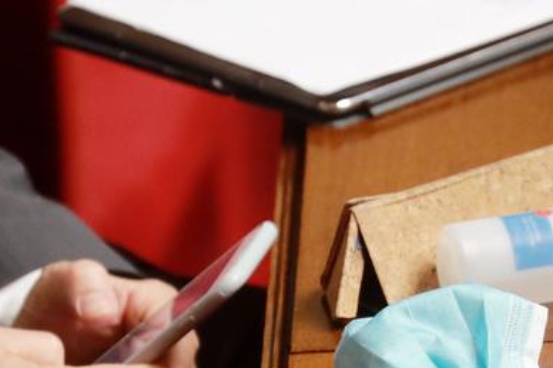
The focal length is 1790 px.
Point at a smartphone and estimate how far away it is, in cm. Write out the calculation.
Position in the image: (194, 301)
Edges: (94, 363), (275, 231)
Apparent span = √((275 - 94)² + (363 - 231)²) = 224 px
True span ≈ 14.9 cm
Distance = focal length × true span / apparent span = 1790 × 14.9 / 224 = 119.1 cm
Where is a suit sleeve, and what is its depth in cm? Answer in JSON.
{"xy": [9, 213], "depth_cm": 152.1}
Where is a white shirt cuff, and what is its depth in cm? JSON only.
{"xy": [7, 301], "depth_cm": 148.3}
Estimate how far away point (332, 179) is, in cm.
129.6
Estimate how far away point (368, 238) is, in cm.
116.5
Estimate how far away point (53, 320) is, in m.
1.421
